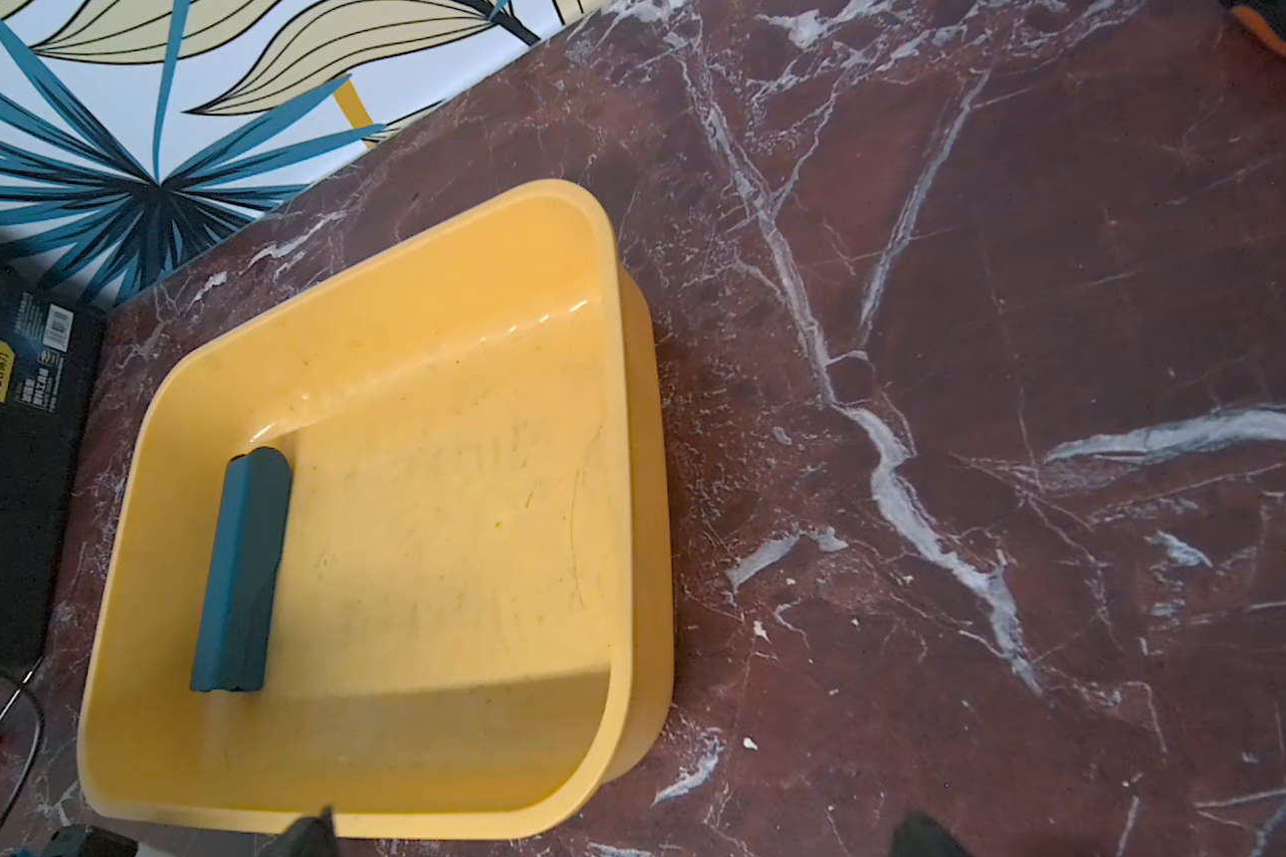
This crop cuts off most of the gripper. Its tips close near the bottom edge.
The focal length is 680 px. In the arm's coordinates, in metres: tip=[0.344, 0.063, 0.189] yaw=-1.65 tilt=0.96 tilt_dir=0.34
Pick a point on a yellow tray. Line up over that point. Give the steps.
Yellow tray: at (445, 383)
Going straight down, the gripper lands at: (860, 798)
Gap right in the picture: about -0.207 m
Gap up in the picture: about 0.200 m
Picture right, in the arm's axes = (cos(yaw), sin(yaw)) = (cos(-1.65), sin(-1.65)) = (-0.079, -0.997)
Picture up, in the arm's axes = (-sin(yaw), cos(yaw)) = (0.997, -0.079)
Move = gap right * picture right + gap up * picture up = -0.207 * (-0.079, -0.997) + 0.200 * (0.997, -0.079) = (0.216, 0.191) m
Target = tip + move = (0.344, 0.063) + (0.216, 0.191) = (0.560, 0.254) m
Distance to move = sqrt(0.216^2 + 0.191^2) = 0.288 m
Lined up before the move (within 0.02 m)? 0.288 >= 0.02, so no
